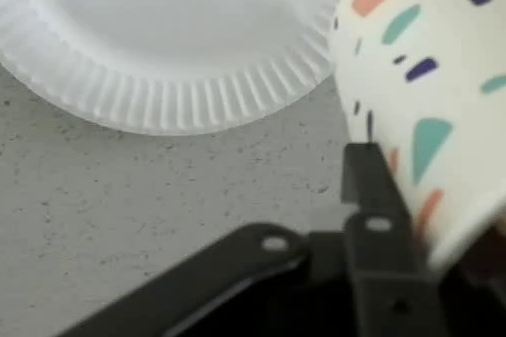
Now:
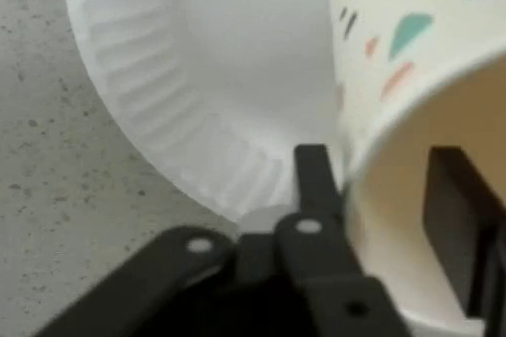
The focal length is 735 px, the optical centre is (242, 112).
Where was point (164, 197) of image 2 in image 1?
[24, 105]
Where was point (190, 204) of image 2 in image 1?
[47, 109]
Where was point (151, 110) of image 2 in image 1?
[6, 26]
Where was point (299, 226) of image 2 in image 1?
on the gripper
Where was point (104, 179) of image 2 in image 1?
out of view
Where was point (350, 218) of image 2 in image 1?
moved
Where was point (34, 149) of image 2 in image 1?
out of view
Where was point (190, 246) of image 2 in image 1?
on the gripper
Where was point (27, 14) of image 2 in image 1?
out of view
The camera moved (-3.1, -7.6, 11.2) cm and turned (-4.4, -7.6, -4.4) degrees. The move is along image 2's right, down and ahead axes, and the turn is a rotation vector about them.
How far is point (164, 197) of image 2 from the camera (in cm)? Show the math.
Same point in image 1: (24, 105)
Lens distortion: small
Corrected for the turn = (24, 105) rotated by (4.4, 7.6, 4.4) degrees = (129, 37)
Shift in y = 37 − 197 = -160 px
Pixels from centre = 37 − 112 = -75 px
Depth = (focal length × move down − pixels from centre × move ahead) / shift = (735 × (-7.6) − (-75) × 11.2) / (-160) = (-5586 − (-840)) / (-160) = -4746 / (-160) = 29.7 cm
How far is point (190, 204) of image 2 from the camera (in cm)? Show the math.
Same point in image 1: (47, 109)
Lens distortion: small
Corrected for the turn = (47, 109) rotated by (4.4, 7.6, 4.4) degrees = (151, 42)
Shift in y = 42 − 204 = -162 px
Pixels from centre = 42 − 112 = -70 px
Depth = (focal length × move down − pixels from centre × move ahead) / shift = (735 × (-7.6) − (-70) × 11.2) / (-162) = (-5586 − (-784)) / (-162) = -4802 / (-162) = 29.6 cm
